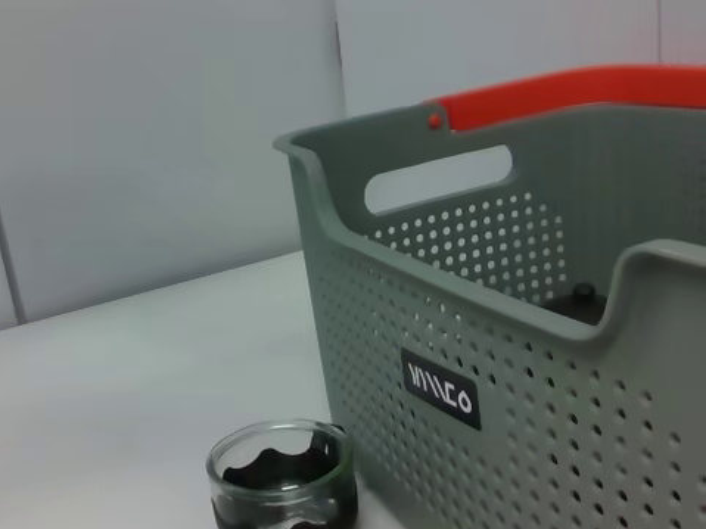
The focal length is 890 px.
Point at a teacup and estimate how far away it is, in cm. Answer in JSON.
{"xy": [283, 494], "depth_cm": 43.9}
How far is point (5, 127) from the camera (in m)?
0.84
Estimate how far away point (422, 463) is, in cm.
42.4
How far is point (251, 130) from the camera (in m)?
0.92
